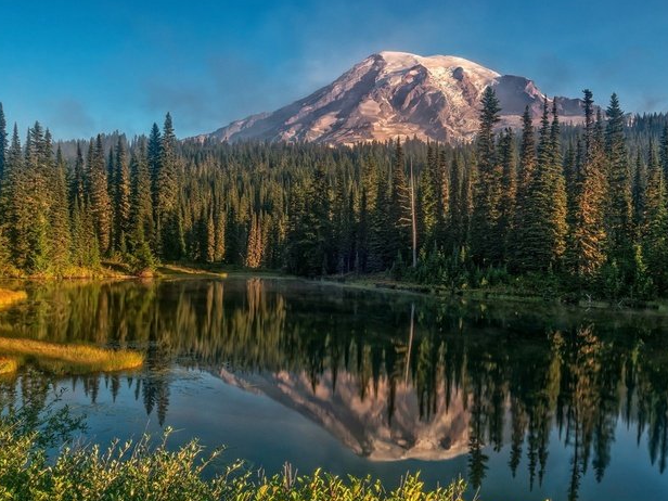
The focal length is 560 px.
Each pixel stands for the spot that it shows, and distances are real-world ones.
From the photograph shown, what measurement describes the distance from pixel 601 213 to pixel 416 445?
6335cm

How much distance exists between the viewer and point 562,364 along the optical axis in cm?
3354

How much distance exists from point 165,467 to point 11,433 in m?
5.33

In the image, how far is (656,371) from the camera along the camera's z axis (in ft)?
105

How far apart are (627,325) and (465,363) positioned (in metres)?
22.2

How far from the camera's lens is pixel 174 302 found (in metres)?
65.8

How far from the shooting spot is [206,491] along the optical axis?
955cm

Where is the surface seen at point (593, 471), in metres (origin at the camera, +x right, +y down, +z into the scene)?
(8.69, 7.39, 18.92)

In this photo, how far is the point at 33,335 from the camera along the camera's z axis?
3875 centimetres

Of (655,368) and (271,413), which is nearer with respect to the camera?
(271,413)

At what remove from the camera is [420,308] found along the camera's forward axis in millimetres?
61812

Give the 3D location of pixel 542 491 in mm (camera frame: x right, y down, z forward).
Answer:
(6271, 7254, 16979)

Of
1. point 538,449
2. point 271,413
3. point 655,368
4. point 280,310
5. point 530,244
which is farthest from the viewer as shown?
point 530,244

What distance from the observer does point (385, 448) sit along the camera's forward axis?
71.0 ft

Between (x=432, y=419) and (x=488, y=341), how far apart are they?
711 inches

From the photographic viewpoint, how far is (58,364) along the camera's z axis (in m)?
30.4

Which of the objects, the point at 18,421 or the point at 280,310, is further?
the point at 280,310

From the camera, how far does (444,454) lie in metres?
20.3

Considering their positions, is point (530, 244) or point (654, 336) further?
point (530, 244)

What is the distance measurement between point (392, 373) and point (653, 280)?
145ft

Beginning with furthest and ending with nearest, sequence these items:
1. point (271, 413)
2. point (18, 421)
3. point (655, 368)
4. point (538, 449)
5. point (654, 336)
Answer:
1. point (654, 336)
2. point (655, 368)
3. point (271, 413)
4. point (538, 449)
5. point (18, 421)

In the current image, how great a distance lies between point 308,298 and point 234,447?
52.0 meters

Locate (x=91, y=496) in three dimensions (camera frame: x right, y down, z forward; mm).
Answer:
(-3727, 3777, 8671)
